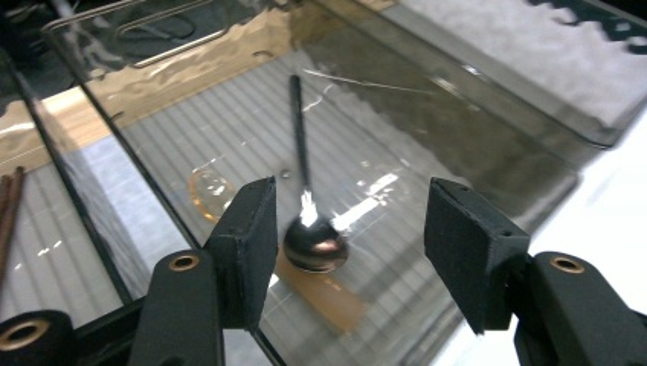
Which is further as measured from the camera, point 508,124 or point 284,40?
point 284,40

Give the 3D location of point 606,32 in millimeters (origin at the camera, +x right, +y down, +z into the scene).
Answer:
(217, -114, 250)

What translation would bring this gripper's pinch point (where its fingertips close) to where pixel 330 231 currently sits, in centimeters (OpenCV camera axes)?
(-0.6, 2.2, 7.9)

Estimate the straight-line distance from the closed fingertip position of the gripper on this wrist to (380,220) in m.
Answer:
0.109

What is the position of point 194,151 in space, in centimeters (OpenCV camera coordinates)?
(-9.2, -2.2, 23.8)

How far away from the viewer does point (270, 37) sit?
295 millimetres

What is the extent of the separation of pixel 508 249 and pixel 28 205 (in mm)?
262

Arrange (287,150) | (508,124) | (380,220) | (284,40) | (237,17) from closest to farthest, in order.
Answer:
1. (508,124)
2. (380,220)
3. (287,150)
4. (237,17)
5. (284,40)

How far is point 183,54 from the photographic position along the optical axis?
0.257 metres

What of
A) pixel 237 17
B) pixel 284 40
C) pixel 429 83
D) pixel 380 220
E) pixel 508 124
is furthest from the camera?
pixel 284 40

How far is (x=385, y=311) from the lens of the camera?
0.604 feet

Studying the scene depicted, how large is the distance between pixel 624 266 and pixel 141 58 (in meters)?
0.357

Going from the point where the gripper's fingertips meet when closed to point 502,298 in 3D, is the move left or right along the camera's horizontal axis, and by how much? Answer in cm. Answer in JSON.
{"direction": "right", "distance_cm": 2.9}

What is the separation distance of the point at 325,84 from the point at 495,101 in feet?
0.463

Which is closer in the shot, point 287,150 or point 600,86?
point 287,150

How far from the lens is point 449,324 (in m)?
0.183

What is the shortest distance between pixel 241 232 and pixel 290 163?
166mm

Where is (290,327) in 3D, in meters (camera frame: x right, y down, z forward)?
(-0.017, 0.078, 0.177)

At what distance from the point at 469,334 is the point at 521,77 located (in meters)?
0.249

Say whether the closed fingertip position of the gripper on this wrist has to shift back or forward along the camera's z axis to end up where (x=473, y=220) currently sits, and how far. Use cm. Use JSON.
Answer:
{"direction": "back", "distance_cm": 3.5}

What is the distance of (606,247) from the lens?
0.708ft

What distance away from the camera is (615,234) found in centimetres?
22.2

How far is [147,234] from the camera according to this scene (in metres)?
0.201

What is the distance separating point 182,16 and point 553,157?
25.4 cm

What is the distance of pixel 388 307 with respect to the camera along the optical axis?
0.186 metres

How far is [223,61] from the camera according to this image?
0.923ft

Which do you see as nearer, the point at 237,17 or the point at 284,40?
the point at 237,17
